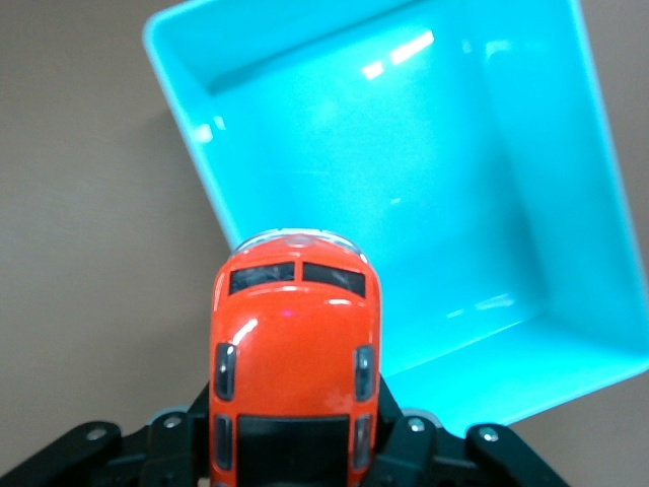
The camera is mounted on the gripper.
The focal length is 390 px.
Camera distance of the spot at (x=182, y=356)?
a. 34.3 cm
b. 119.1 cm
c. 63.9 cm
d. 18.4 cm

a

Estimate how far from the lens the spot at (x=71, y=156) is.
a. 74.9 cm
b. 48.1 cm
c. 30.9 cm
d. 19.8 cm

c

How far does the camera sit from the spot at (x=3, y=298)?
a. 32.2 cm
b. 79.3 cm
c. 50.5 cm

a

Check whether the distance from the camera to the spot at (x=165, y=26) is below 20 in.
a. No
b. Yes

b

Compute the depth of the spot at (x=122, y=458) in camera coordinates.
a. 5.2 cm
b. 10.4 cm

b

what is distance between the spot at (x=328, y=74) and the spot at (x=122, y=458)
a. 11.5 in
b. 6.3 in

a

